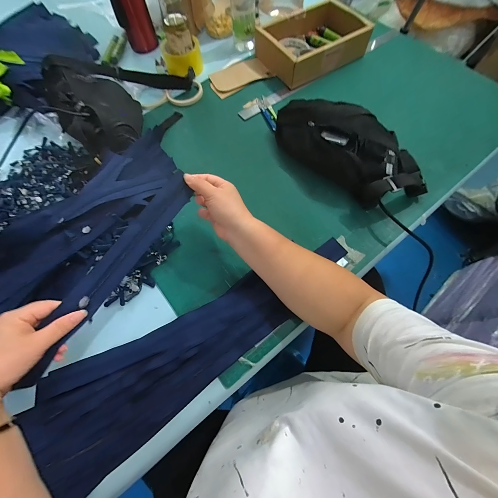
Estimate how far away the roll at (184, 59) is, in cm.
62.8
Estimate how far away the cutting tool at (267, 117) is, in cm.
57.2
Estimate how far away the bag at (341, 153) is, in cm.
48.1
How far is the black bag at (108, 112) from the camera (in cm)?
55.5
